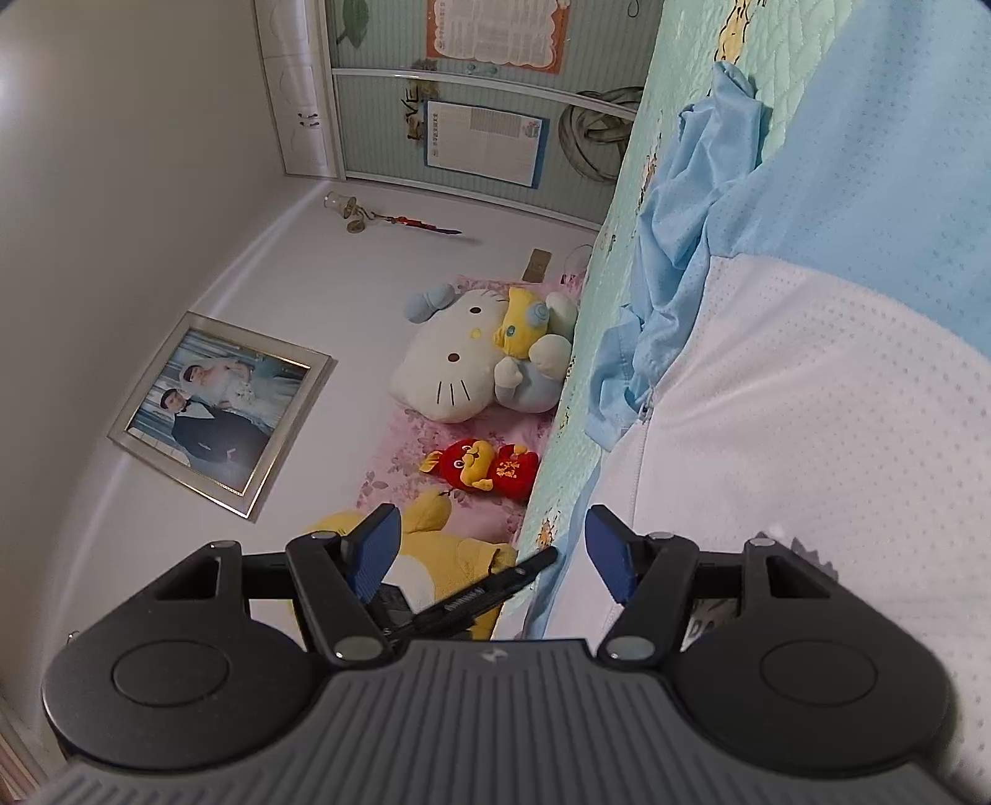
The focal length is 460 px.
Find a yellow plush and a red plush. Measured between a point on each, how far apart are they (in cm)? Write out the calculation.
Yellow plush: at (528, 317), depth: about 125.5 cm
Red plush: at (469, 465), depth: about 125.6 cm
Offset in the image plane: about 43.6 cm
Depth offset = 125.6 - 125.5 = 0.1 cm
Distance = sqrt(offset in the image plane^2 + depth offset^2) = sqrt(43.6^2 + 0.1^2) = 43.6 cm
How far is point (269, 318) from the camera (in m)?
1.874
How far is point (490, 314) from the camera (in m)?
1.380
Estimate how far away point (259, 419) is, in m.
1.626
